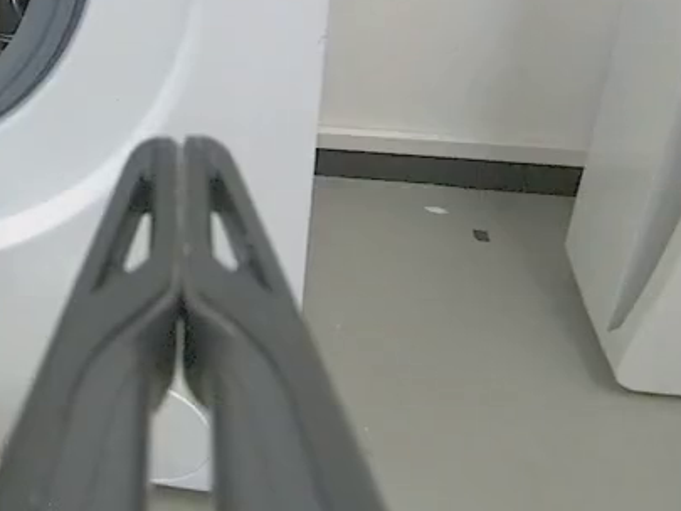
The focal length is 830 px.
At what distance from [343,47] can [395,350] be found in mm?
362

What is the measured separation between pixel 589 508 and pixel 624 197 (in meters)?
0.269

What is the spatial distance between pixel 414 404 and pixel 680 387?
0.237m

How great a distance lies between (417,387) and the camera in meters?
0.840

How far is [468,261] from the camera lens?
100.5 centimetres

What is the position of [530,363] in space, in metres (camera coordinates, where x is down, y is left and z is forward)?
(0.100, -0.179, 0.883)

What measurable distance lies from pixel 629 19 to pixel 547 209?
340 millimetres

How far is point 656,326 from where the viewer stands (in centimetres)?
79.7

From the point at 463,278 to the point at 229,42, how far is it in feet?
1.927

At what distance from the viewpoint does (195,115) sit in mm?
468

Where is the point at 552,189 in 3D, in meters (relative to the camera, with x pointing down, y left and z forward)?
(-0.088, -0.260, 1.107)

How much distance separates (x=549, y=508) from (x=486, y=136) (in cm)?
46.5

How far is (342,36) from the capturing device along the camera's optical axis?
3.222 ft

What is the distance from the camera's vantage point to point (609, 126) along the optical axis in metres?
0.855

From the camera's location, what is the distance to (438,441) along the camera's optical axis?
79.4 cm

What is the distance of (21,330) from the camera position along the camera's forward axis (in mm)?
573

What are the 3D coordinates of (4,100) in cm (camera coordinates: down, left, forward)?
(-9.4, 20.7, 47.9)

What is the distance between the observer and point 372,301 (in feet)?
3.053
